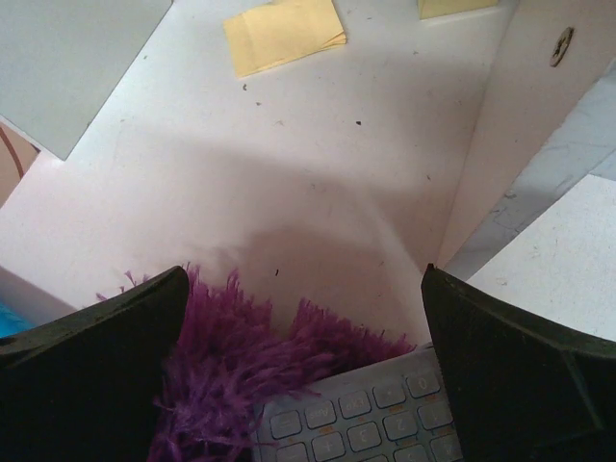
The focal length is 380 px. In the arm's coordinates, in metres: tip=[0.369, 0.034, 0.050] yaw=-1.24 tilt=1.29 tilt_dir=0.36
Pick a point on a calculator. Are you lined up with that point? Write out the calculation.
Calculator: at (383, 411)
Spot straight below the gripper: (313, 299)
Error right in the picture ≈ 0.028 m
Error up in the picture ≈ -0.049 m
Picture right, in the arm's axes = (cos(yaw), sin(yaw)) = (cos(-1.24), sin(-1.24)) = (0.325, -0.946)
Picture up, in the arm's axes = (-sin(yaw), cos(yaw)) = (0.946, 0.325)
Move = error right × picture right + error up × picture up = 0.028 × (0.325, -0.946) + (-0.049) × (0.946, 0.325) = (-0.037, -0.042) m
Goal = tip + move = (0.369, 0.034) + (-0.037, -0.042) = (0.332, -0.008) m
Distance to move = √((-0.037)² + (-0.042)²) = 0.056 m
Lined up (within 0.02 m)? 0.056 ≥ 0.02, so no
